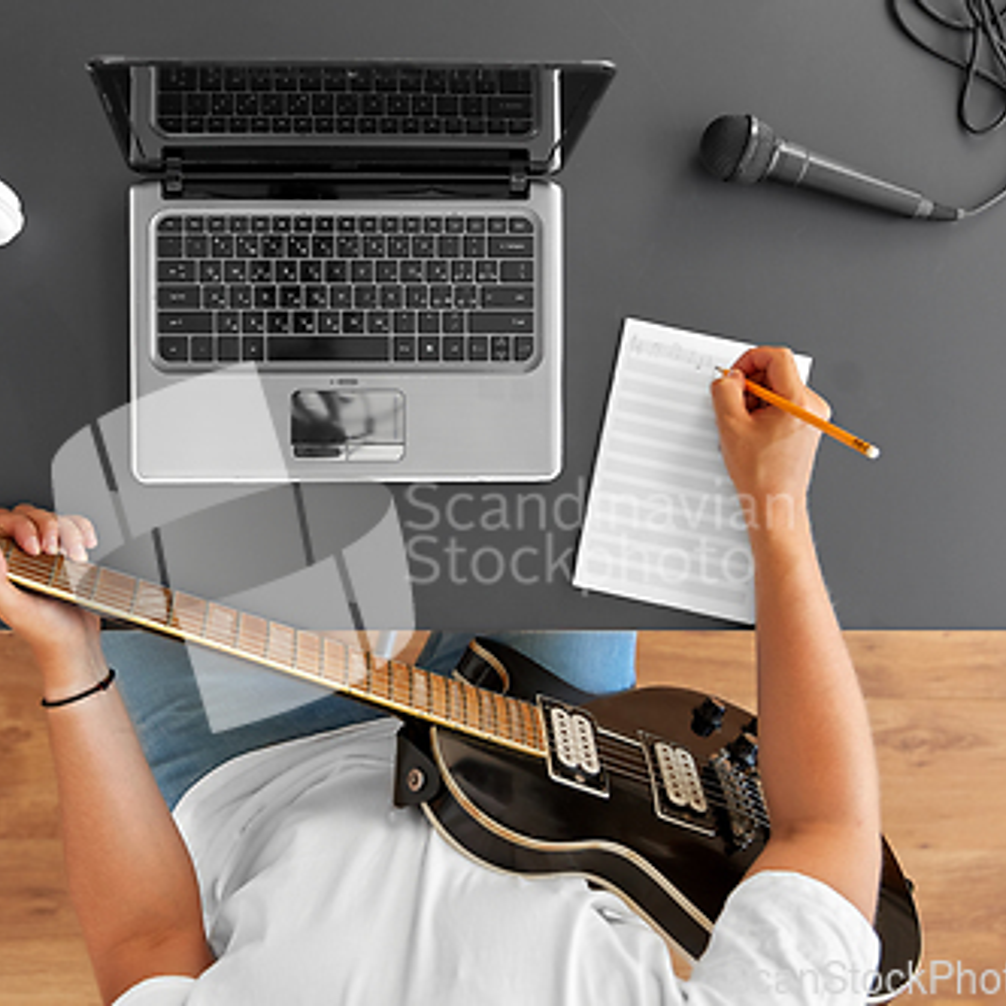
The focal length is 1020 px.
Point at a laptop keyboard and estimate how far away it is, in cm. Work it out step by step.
Position in the image: (346, 289)
Opposite edges: (156, 289), (534, 289)
Apparent size = 534 - 156 = 378 px
Actual size: about 29.5 cm
Depth = focal length * actual size / apparent size = 1020 * 29.5 / 378 = 79.6 cm
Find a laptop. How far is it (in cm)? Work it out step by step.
Position in the image: (343, 265)
Opposite edges: (131, 277), (562, 253)
Apparent size = sqrt((562 - 131)^2 + (277 - 253)^2) = 432 px
Actual size: about 33.6 cm
Depth = focal length * actual size / apparent size = 1020 * 33.6 / 432 = 79.3 cm
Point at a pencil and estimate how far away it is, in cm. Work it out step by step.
Position in the image: (810, 419)
Opposite edges: (716, 368), (880, 456)
Apparent size = sqrt((880 - 716)^2 + (456 - 368)^2) = 186 px
Actual size: about 14.0 cm
Depth = focal length * actual size / apparent size = 1020 * 14.0 / 186 = 76.8 cm
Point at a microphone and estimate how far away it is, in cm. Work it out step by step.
Position in the image: (804, 168)
Opposite edges: (704, 137), (962, 216)
Apparent size = sqrt((962 - 704)^2 + (216 - 137)^2) = 270 px
Actual size: about 21.2 cm
Depth = focal length * actual size / apparent size = 1020 * 21.2 / 270 = 80.1 cm
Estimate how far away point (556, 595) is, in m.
0.82
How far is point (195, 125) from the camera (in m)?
0.78
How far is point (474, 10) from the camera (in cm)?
83.1
